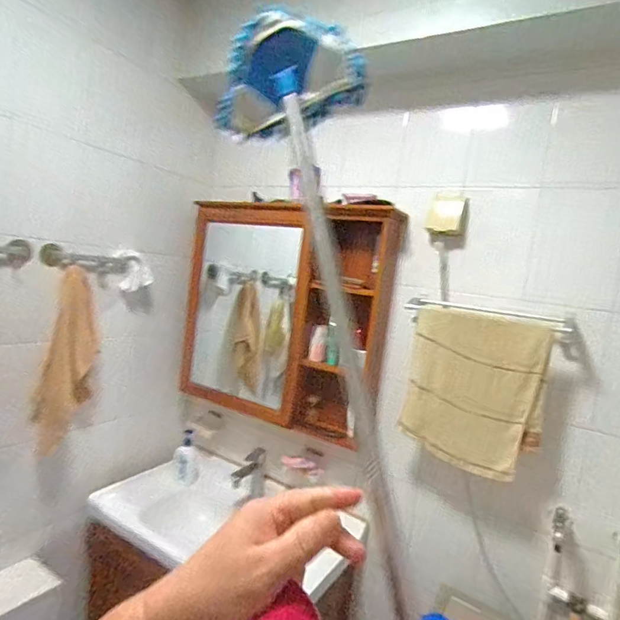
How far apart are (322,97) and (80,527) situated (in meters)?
1.717

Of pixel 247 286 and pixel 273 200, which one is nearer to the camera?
pixel 273 200

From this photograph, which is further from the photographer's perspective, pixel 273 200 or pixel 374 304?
pixel 273 200

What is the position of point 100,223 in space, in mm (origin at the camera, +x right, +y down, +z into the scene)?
(-753, -310, 1532)

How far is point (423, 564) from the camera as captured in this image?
1356 millimetres

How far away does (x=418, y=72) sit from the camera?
1363 millimetres

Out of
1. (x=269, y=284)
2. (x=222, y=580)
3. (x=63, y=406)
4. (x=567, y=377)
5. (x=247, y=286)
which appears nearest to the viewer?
(x=222, y=580)

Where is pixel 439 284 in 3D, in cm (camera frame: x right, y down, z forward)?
(40.2, -7.8, 131.9)

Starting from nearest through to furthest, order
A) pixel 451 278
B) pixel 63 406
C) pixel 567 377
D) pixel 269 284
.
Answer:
1. pixel 567 377
2. pixel 451 278
3. pixel 63 406
4. pixel 269 284

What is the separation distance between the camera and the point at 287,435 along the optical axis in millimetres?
1602

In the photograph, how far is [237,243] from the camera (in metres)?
2.183

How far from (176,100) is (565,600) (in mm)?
2099

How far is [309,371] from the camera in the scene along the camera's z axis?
1552mm

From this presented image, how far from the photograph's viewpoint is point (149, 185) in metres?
1.671

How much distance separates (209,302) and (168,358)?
33.0 cm

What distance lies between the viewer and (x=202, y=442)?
181.7 cm

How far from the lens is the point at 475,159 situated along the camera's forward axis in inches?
50.95

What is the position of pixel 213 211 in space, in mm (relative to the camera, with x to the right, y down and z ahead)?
(-383, -393, 1696)

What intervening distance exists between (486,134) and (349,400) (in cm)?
95.8

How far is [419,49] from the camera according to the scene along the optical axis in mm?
1326

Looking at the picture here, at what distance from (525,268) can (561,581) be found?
874 mm

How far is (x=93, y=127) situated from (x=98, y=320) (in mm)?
662

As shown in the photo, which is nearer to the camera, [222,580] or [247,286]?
[222,580]
